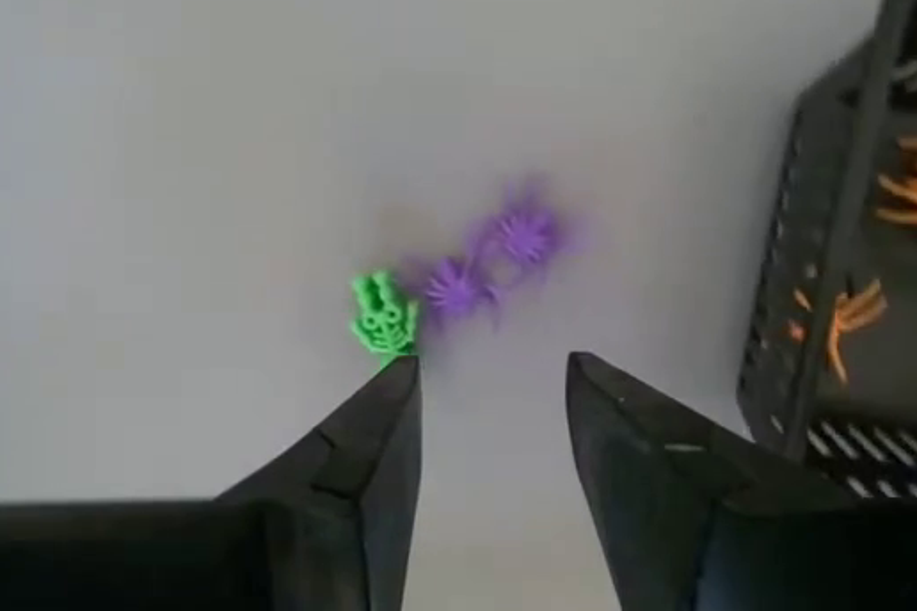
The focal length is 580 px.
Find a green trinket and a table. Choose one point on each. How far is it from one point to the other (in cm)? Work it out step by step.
Green trinket: at (382, 318), depth: about 15.9 cm
Table: at (491, 372), depth: about 16.9 cm
Gap in the image plane: about 3.5 cm
Depth gap = 16.9 - 15.9 = 1.0 cm
Straight-line distance = sqrt(gap in the image plane^2 + depth gap^2) = sqrt(3.5^2 + 1.0^2) = 3.6 cm
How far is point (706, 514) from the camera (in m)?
0.060
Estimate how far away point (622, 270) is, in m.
0.162
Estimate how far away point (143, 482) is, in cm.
18.6
